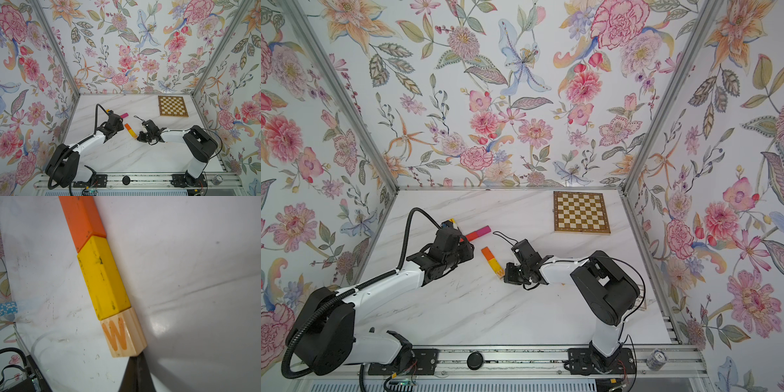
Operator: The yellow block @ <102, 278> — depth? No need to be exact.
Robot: 86 millimetres.
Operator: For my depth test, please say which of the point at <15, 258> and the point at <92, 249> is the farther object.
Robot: The point at <15, 258>.
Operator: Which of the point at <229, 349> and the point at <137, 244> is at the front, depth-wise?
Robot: The point at <229, 349>.
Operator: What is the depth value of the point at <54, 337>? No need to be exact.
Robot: 220 millimetres.
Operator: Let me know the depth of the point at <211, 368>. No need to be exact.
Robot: 65 millimetres.
